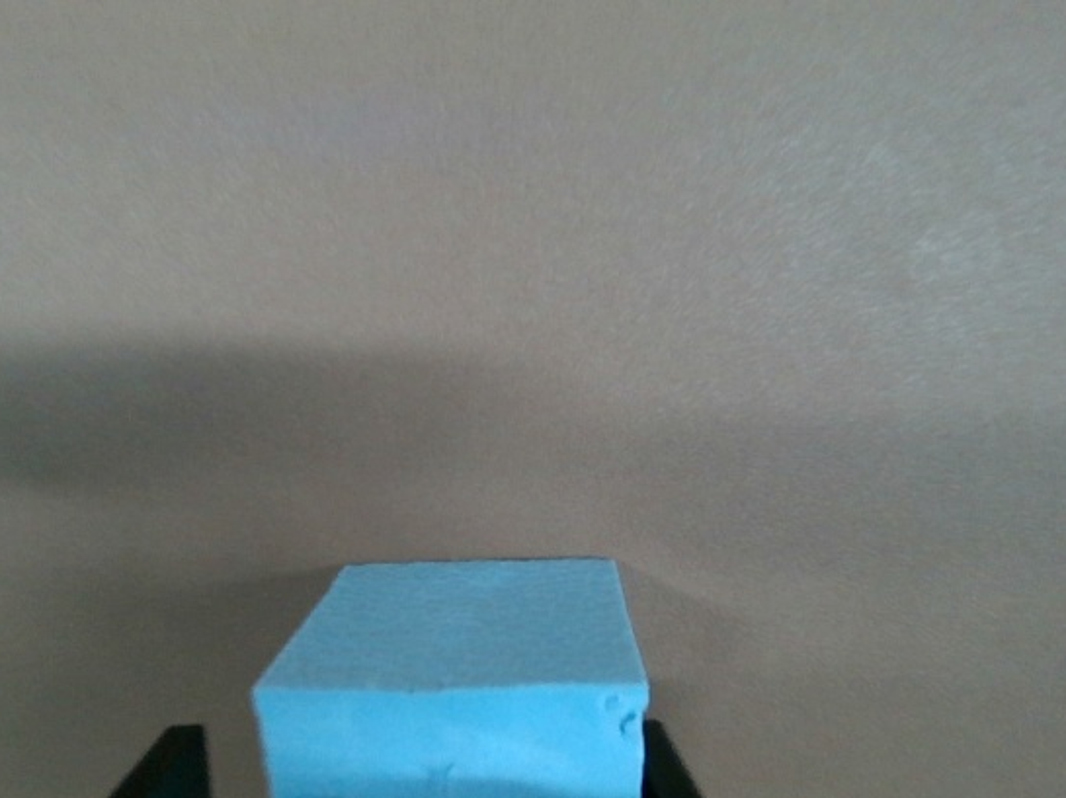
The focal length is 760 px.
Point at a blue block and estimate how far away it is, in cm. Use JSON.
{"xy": [451, 711], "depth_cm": 11.5}
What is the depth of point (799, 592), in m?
0.163
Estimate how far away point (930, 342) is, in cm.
15.1
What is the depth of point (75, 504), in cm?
17.4
